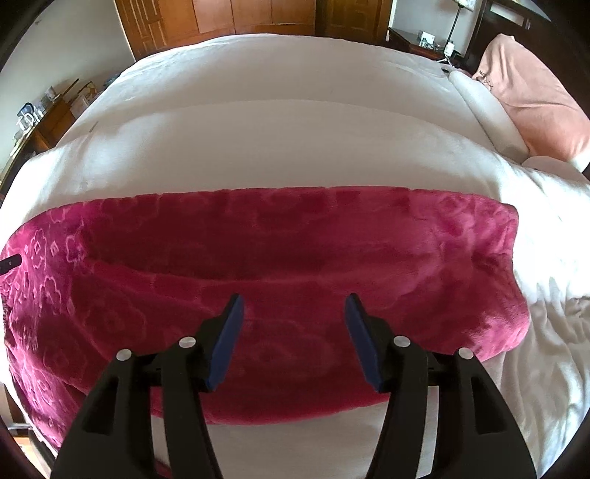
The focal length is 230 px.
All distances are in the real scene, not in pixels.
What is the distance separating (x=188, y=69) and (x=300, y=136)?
2.745ft

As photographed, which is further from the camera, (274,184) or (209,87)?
(209,87)

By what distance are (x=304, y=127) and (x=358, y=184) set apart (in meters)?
0.10

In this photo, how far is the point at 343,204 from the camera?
0.20m

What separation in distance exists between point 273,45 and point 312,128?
91.1 centimetres

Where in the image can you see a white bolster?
[483,110]

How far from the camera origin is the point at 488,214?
0.19 meters

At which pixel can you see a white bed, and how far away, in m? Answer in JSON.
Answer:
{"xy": [295, 129], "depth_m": 0.248}

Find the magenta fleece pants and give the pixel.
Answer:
(288, 254)

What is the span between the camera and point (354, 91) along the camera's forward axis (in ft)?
1.81

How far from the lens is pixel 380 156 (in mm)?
231

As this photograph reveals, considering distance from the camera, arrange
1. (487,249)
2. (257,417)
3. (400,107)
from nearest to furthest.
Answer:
(257,417), (487,249), (400,107)

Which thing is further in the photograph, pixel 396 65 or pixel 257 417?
pixel 396 65

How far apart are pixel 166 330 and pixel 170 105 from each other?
2.254ft

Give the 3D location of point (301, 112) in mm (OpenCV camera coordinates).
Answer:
(12, -164, 260)

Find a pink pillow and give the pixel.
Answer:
(534, 96)

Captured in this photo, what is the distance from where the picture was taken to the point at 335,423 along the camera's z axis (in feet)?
0.46

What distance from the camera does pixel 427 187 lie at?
21.6cm

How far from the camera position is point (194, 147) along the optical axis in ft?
0.81

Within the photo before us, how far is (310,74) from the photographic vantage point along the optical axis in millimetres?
601

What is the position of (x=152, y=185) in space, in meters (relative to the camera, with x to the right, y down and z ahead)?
(-0.163, -0.067, 0.231)
